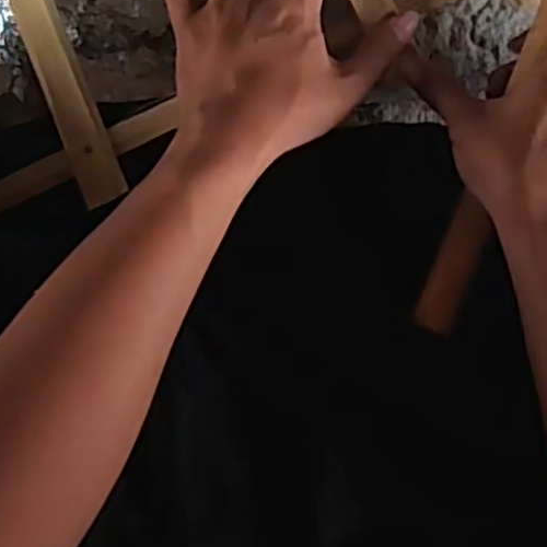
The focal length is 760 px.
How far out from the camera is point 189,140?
1.241 ft

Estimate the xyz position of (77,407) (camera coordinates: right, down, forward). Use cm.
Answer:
(-8.2, 5.4, 32.3)

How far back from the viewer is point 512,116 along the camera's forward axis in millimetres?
380

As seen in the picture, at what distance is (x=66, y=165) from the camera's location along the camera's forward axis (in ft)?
1.451

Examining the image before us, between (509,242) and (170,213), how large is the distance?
0.165m

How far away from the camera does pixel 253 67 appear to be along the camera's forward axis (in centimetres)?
39.1

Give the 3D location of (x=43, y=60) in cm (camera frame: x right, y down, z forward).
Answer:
(-13.8, -12.7, 43.5)

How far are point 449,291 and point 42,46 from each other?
273mm

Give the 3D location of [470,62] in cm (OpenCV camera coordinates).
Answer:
(11.9, -12.9, 45.5)

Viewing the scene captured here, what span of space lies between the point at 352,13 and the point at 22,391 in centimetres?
27.6

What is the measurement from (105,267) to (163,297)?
0.031 m

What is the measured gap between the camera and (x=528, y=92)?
0.381m

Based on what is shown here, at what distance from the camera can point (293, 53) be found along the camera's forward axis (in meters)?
0.395

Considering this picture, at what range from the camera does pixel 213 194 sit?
1.215 ft

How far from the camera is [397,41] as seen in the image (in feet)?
1.384

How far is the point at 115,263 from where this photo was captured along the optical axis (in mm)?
346
